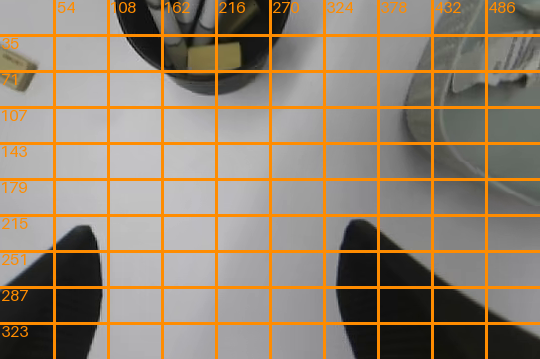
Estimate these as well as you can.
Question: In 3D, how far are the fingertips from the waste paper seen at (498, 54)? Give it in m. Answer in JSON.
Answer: {"result_m": 0.248}

